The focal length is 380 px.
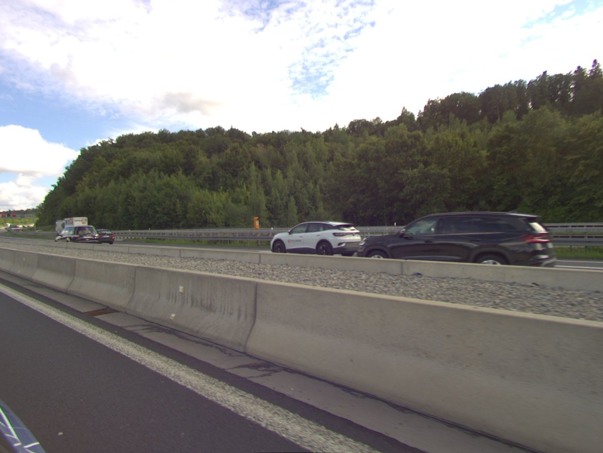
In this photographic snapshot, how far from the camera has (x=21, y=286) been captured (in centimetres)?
1088

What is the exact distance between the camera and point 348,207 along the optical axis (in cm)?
4748

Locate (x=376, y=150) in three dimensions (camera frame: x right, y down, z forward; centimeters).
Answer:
(950, -926, 4749)

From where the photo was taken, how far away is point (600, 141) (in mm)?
37059

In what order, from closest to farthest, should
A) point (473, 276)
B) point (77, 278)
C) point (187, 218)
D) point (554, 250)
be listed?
point (473, 276), point (554, 250), point (77, 278), point (187, 218)

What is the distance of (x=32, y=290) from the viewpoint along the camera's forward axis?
10168 millimetres

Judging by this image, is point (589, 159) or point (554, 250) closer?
point (554, 250)

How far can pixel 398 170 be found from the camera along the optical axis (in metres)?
46.8

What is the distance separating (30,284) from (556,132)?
154 ft

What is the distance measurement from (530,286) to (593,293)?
625 millimetres

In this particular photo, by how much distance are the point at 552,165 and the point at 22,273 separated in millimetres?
48377

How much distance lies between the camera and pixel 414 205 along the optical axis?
158 ft

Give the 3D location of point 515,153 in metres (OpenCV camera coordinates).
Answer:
(24.42, -8.07, 43.02)

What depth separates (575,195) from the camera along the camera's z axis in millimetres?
39253

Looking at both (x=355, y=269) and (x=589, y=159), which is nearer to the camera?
(x=355, y=269)

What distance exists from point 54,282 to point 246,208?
2734 inches

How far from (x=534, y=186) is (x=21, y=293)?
168 ft

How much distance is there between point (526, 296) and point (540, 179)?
4395 centimetres

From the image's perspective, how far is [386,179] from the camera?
52415mm

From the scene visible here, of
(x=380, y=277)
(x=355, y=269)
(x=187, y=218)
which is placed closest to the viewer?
(x=380, y=277)

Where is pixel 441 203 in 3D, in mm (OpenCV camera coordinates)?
(16824, -2706, 45175)

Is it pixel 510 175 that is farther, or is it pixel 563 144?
pixel 510 175

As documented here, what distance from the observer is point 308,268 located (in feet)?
23.5
